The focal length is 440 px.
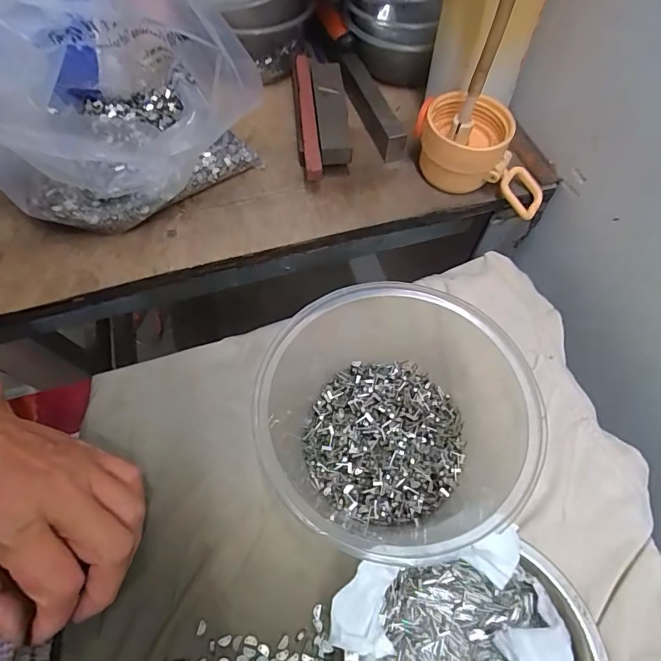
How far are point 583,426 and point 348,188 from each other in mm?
244

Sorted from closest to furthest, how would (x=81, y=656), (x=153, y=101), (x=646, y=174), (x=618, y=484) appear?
1. (x=81, y=656)
2. (x=618, y=484)
3. (x=646, y=174)
4. (x=153, y=101)

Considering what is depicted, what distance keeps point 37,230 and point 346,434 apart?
275 millimetres

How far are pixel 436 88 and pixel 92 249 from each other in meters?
0.30

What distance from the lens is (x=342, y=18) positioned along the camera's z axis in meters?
0.38

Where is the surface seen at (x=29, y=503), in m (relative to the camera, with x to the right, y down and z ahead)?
(-0.134, 0.077, 0.201)

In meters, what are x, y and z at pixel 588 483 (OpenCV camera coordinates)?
(0.162, 0.096, 0.272)

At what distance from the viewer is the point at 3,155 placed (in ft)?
1.04

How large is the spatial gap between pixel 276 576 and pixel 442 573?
92 millimetres

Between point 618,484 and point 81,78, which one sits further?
point 81,78

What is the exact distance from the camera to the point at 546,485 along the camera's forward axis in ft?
0.88

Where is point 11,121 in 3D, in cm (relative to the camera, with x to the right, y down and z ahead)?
(-22.8, -14.9, 31.5)

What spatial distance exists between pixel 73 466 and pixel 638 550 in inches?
12.42

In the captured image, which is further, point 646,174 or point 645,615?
point 646,174

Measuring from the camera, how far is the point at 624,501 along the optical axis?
267mm

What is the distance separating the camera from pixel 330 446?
0.27 m

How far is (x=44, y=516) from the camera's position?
203 millimetres

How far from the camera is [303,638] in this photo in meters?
0.23

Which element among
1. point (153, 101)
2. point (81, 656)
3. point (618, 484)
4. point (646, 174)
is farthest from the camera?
point (153, 101)

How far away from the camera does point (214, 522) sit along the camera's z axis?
10.02 inches

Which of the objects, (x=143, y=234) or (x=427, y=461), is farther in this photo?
(x=143, y=234)

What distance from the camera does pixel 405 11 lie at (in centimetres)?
35.0

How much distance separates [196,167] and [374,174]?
0.459ft
